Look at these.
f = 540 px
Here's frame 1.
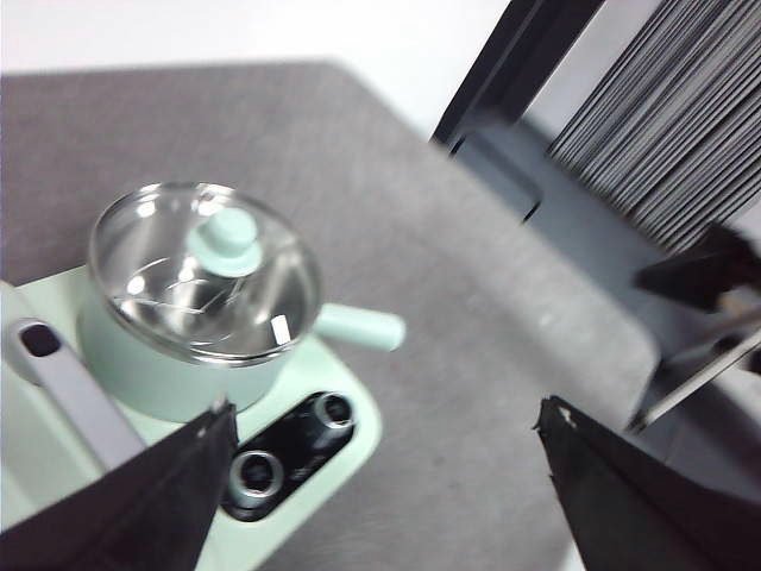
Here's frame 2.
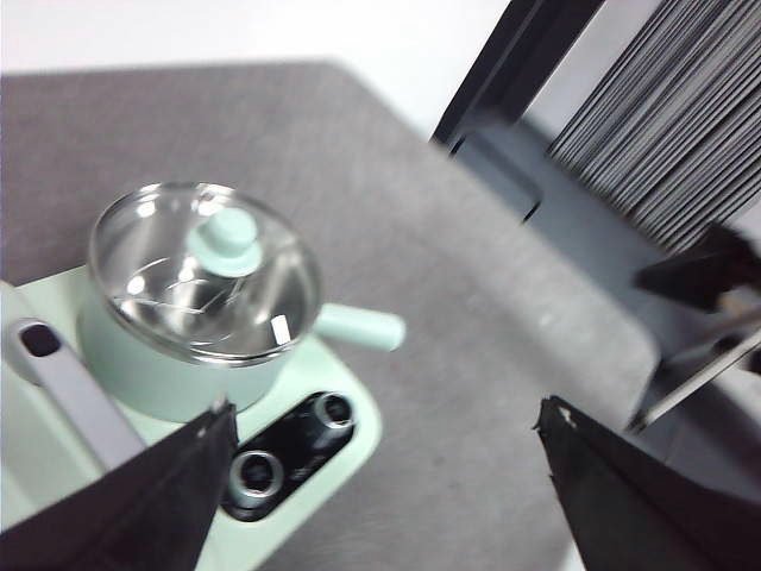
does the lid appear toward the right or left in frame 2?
left
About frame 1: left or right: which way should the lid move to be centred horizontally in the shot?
right
